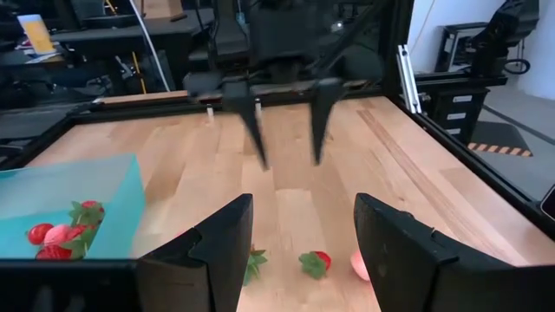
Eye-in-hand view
**If the arm reached for the image centre instead of the small red fruit located at (x=37, y=232), which way would it be off from the small red fruit located at (x=37, y=232), right or left?**
right

**Which is nearer the left edge of the frame, the strawberry located at (x=315, y=260) or the small red fruit located at (x=37, y=232)?**
the small red fruit

**If the pink fruit located at (x=56, y=234) had to be moved to sit on the centre marker, should it go right or left?**
right

**Suppose the pink fruit located at (x=56, y=234) gets packed so it sits right over the strawberry located at (x=315, y=260). In the photo, does the pink fruit located at (x=56, y=234) move right or left?**
right

